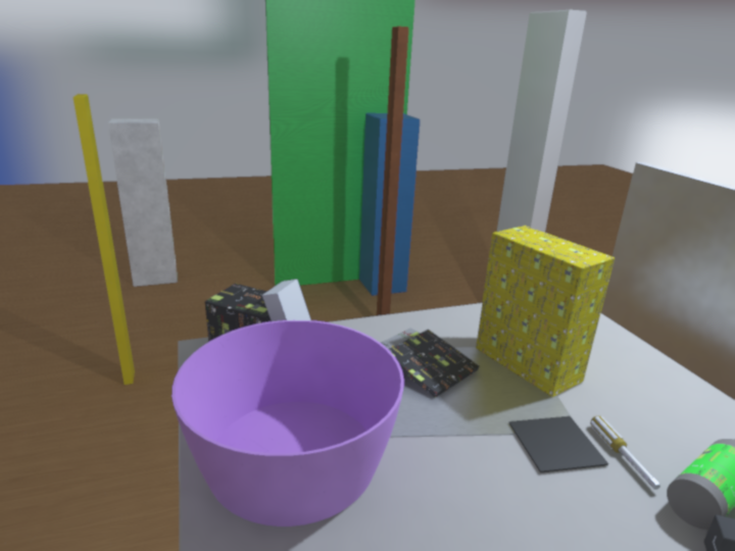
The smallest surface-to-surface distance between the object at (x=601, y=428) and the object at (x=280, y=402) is 27.8 cm.
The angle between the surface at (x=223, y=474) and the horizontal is 79 deg.
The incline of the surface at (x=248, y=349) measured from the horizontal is 80 deg.
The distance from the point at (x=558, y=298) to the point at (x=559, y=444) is 18.8 cm.
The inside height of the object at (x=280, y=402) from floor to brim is 11.2 cm.
